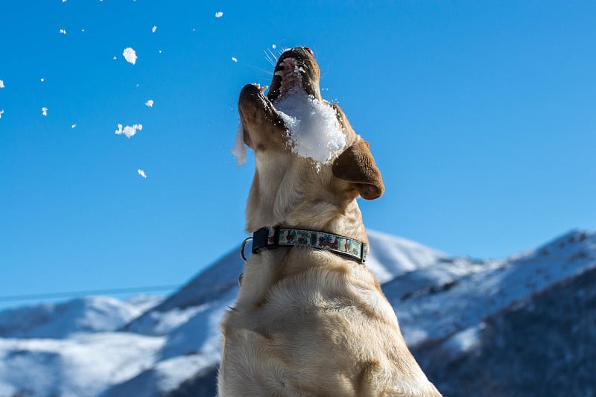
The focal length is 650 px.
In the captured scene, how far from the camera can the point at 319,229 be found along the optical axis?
2.90 m

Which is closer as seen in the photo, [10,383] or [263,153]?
[263,153]

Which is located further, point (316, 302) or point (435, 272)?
point (435, 272)

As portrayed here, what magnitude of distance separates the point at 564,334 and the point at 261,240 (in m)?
16.8

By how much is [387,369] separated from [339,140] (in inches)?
42.4

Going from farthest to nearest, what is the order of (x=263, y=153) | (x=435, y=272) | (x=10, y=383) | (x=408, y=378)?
(x=435, y=272)
(x=10, y=383)
(x=263, y=153)
(x=408, y=378)

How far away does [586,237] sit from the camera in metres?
18.5

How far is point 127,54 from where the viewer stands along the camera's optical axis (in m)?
3.15

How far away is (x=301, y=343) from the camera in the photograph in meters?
2.46

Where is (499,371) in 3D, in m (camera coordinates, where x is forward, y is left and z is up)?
(17.30, -5.37, -4.61)

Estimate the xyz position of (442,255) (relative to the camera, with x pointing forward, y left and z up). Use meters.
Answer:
(30.16, -6.70, -2.63)

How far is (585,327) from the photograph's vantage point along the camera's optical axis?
17516 mm

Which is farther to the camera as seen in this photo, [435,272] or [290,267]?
[435,272]

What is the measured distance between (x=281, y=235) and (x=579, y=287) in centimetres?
1726

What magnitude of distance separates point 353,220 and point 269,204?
40 cm

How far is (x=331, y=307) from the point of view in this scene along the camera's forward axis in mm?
2588

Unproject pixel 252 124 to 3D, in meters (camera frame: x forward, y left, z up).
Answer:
(3.11, 0.22, 0.35)

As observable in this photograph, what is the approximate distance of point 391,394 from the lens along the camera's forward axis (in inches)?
97.1

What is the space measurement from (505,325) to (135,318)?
45.1ft

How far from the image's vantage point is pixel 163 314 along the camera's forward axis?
24.0 metres

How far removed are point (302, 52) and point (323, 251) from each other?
1.04 metres

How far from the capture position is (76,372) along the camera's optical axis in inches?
683

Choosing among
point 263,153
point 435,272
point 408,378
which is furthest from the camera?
point 435,272
